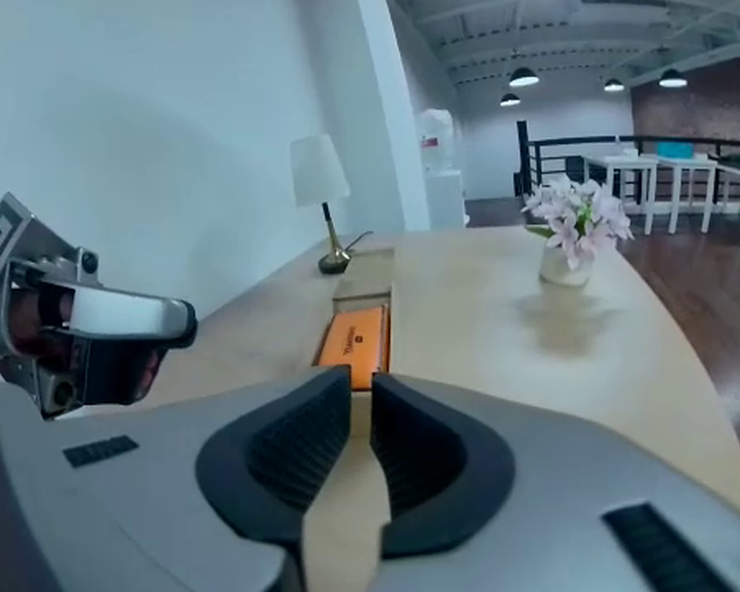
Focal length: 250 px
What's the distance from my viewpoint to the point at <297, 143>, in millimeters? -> 553 mm
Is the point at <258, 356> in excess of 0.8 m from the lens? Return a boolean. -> False
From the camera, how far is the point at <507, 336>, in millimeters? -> 365 mm
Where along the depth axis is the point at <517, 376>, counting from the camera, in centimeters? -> 30.1 cm
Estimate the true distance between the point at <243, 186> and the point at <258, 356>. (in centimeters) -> 55.4 cm
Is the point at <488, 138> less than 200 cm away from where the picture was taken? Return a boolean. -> False
